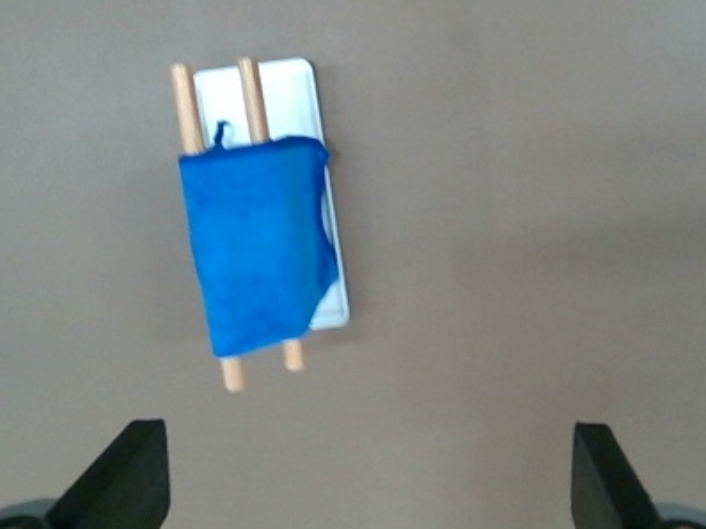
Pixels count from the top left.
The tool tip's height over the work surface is 45.9 centimeters.
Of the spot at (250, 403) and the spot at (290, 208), the spot at (250, 403) is lower.
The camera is 61.2 centimeters above the work surface.
